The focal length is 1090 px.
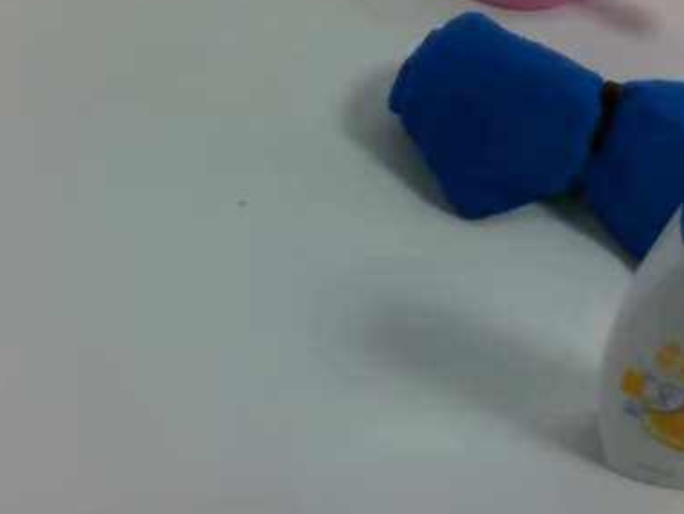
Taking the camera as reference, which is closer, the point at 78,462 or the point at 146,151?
the point at 78,462

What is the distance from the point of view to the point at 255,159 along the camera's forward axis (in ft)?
1.631

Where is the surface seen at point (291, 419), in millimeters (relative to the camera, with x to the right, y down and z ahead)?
(-19, 62, 418)

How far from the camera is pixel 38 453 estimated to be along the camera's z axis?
0.407 meters

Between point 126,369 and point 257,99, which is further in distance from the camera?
point 257,99

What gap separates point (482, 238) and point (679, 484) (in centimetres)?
13.3

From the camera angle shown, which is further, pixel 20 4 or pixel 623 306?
pixel 20 4

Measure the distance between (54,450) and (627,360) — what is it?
0.209m

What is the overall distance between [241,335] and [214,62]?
16.0 cm

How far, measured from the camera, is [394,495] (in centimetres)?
40.1

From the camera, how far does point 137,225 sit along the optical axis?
472 millimetres

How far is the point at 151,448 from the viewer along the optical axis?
40.9cm

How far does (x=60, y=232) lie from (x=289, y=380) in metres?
0.122

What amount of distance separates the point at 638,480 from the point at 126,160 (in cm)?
25.8

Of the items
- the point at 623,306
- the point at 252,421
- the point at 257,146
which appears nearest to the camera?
the point at 623,306

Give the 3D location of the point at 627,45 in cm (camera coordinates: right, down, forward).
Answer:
(14.6, -10.8, 55.1)

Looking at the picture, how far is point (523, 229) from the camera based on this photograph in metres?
0.478

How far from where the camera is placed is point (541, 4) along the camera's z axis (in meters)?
0.560

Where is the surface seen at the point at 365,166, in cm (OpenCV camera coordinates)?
(1.1, -4.2, 49.6)

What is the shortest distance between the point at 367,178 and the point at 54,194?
13.7 centimetres

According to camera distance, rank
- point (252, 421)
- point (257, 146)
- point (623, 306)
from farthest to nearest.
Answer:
1. point (257, 146)
2. point (252, 421)
3. point (623, 306)

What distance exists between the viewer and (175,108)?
0.514 m

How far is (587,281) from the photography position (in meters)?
0.462
